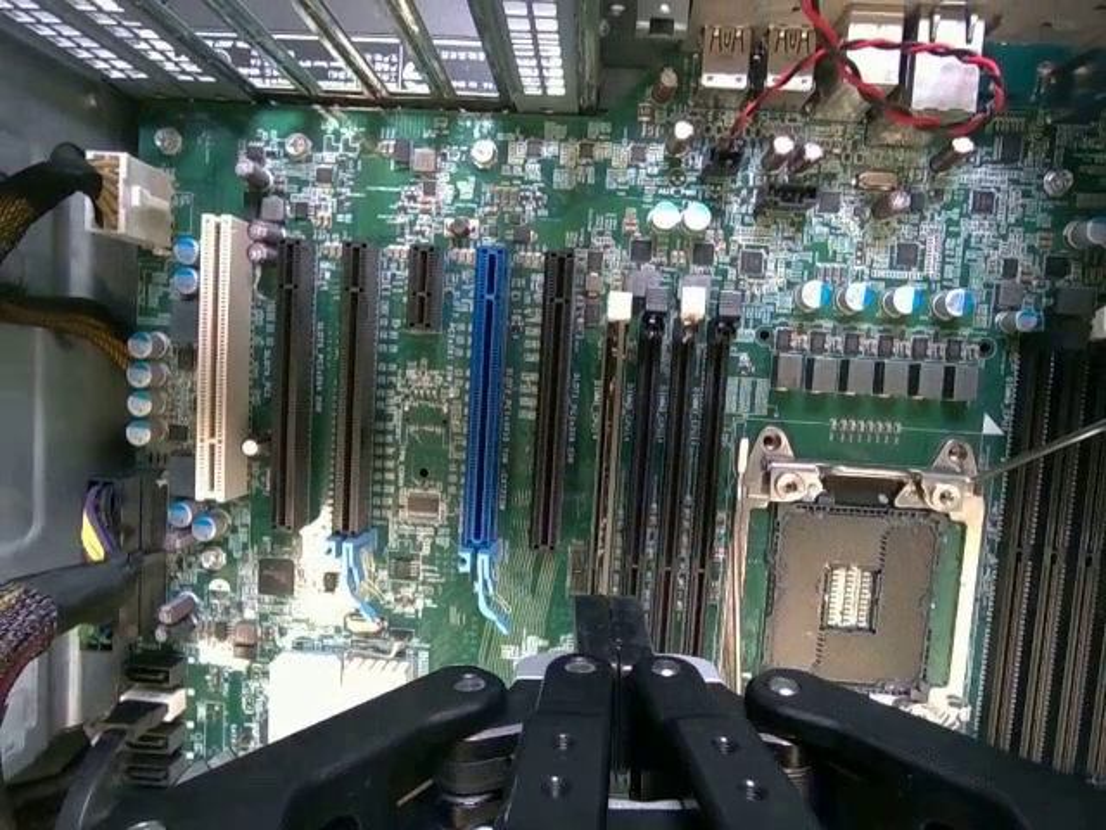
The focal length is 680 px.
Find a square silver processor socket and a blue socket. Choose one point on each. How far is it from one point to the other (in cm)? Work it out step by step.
Square silver processor socket: pixel (858, 571), depth ~ 20.8 cm
Blue socket: pixel (484, 396), depth ~ 20.3 cm
Offset in the image plane ~ 12.6 cm
Depth offset = 20.8 - 20.3 = 0.5 cm
Distance = sqrt(offset in the image plane**2 + depth offset**2) = sqrt(12.6**2 + 0.5**2) = 12.6 cm
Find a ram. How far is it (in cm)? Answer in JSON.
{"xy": [607, 450], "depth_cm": 20.7}
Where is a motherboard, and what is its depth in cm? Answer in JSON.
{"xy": [415, 469], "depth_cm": 21.4}
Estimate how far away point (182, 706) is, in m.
0.220
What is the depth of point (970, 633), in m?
0.209
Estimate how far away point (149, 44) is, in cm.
17.4
